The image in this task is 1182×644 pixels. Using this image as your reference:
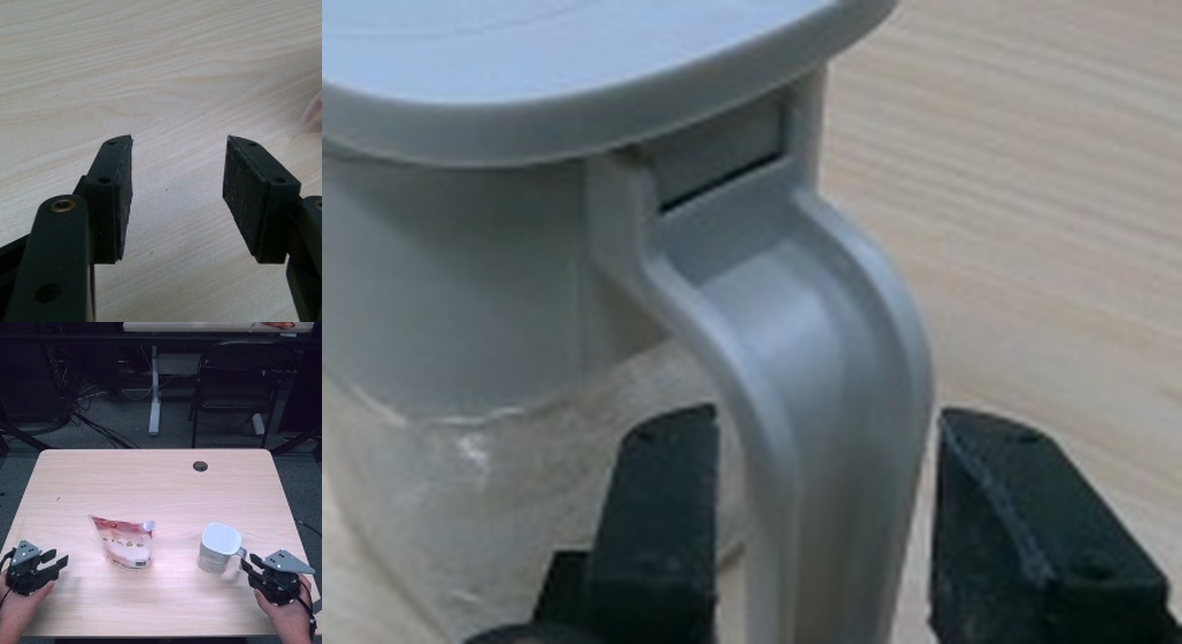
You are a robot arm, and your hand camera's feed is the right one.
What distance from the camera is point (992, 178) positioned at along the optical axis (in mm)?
275

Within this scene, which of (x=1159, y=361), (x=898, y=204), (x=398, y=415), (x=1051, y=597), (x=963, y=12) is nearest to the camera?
(x=1051, y=597)

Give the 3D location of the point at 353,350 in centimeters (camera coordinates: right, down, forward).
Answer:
(-4.2, 0.3, 11.2)

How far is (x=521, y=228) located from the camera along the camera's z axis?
3.56 inches

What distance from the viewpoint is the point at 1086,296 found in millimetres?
246

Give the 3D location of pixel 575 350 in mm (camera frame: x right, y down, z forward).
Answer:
(-18, 3, 106)

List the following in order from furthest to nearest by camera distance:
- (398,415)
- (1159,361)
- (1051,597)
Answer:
1. (1159,361)
2. (398,415)
3. (1051,597)

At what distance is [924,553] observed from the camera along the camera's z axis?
194 millimetres

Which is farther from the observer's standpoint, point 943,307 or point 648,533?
point 943,307

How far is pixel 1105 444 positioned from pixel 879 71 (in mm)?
136

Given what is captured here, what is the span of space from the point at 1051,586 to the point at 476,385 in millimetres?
63

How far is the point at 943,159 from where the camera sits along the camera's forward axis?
27.9cm

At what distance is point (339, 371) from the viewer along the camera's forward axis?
0.413ft

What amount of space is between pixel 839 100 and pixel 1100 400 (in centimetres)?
11.6

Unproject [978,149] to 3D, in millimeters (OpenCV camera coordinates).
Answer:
(59, -44, 284)

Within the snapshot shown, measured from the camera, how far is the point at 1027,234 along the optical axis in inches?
10.25

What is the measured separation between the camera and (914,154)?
11.01 inches

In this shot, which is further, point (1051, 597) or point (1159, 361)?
point (1159, 361)

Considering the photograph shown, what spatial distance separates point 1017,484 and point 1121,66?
25.9 centimetres

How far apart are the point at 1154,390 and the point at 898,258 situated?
0.06 m

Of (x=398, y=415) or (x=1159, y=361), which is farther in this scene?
(x=1159, y=361)

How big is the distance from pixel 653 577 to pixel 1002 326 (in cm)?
17.6

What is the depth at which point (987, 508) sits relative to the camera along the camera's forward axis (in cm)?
8.5
